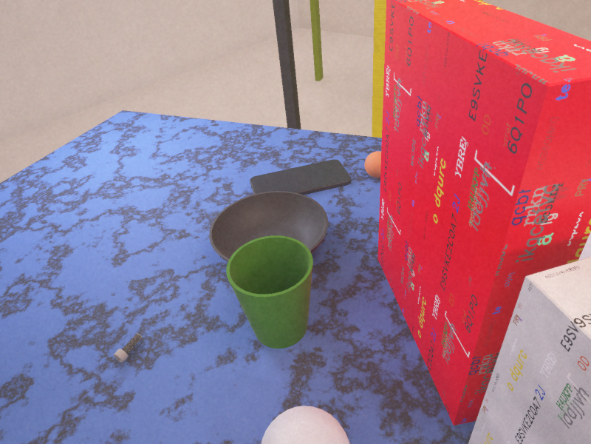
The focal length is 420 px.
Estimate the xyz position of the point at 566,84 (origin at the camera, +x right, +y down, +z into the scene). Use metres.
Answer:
(0.110, -0.055, 0.169)

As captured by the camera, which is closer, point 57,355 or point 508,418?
point 508,418

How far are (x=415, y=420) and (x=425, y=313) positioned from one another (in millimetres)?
88

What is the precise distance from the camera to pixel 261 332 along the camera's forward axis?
400 millimetres

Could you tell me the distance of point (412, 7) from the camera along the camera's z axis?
29.2 cm

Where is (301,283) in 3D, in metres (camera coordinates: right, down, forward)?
(0.005, 0.052, 0.360)

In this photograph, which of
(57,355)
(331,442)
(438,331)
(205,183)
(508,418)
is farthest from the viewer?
(205,183)

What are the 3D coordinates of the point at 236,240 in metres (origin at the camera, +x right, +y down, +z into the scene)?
(-0.077, 0.023, 0.542)

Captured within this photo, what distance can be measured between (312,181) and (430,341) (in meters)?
0.330

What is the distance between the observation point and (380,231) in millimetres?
465

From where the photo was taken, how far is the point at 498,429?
0.855ft

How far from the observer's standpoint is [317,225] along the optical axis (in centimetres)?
53.2

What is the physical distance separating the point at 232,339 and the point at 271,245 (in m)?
0.107

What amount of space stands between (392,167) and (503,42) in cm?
17.7

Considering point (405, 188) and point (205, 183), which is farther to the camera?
point (205, 183)

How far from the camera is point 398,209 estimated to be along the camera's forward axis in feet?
1.276

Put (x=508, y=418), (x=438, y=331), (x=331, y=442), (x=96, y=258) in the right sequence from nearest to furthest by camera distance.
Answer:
(x=508, y=418) < (x=331, y=442) < (x=438, y=331) < (x=96, y=258)

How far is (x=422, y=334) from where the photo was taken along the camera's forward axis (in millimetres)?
382

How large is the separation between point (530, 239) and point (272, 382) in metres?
0.261

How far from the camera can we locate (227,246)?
52.6 centimetres

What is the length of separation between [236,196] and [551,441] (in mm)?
502

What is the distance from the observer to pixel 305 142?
0.754 m

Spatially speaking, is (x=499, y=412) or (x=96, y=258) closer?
(x=499, y=412)
